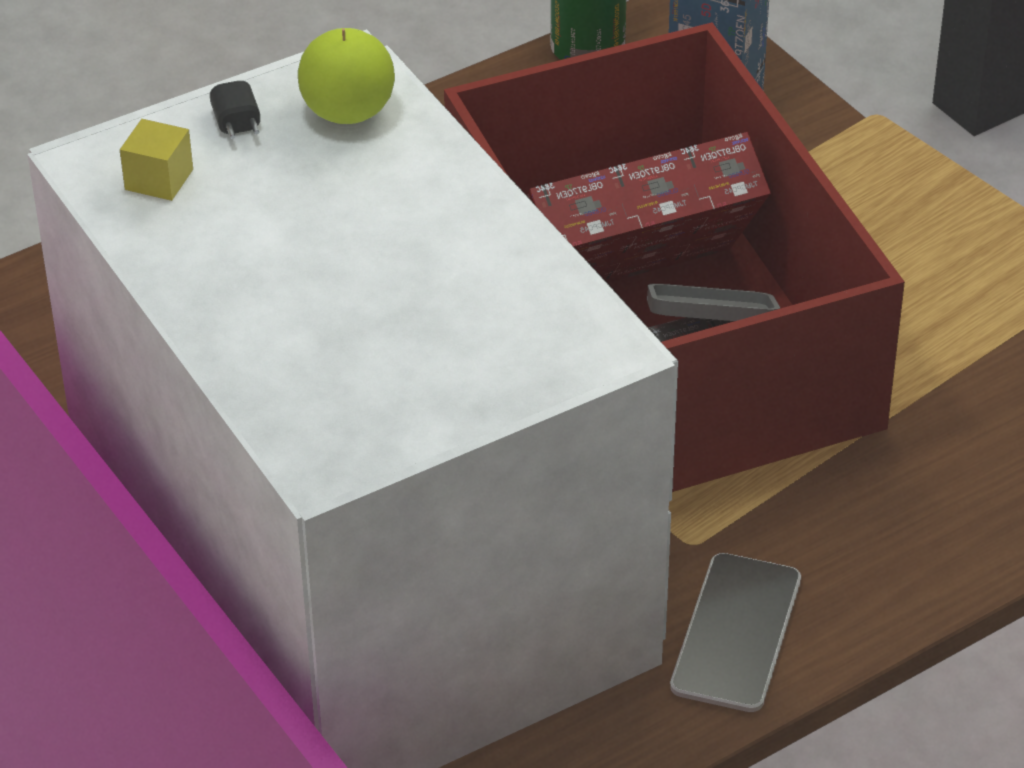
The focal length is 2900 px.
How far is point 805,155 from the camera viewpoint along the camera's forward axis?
8.163ft

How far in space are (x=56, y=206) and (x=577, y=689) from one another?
550 millimetres

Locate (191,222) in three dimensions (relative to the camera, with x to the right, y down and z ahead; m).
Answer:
(-0.242, -0.122, 2.190)

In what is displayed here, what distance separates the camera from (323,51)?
2.232 metres

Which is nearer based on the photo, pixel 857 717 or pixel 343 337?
pixel 343 337

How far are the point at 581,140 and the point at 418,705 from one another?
68.4 cm

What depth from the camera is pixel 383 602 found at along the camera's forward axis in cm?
206.4

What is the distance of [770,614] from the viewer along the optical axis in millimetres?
2325

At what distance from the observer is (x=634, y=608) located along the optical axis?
2.232 meters

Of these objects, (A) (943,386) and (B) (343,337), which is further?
(A) (943,386)

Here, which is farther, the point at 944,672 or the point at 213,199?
the point at 944,672

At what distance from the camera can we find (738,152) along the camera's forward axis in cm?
252.7

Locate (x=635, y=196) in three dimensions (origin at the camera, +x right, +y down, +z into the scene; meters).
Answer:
(0.106, -0.162, 2.497)

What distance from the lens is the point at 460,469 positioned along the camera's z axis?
2.018 meters

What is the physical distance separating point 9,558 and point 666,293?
62.2cm

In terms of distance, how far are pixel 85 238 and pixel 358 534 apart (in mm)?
356

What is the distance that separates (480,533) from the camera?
2074 millimetres

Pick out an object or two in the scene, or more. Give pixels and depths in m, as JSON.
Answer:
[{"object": "tray", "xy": [708, 302], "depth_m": 2.477}, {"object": "phone", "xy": [736, 632], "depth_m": 2.312}]
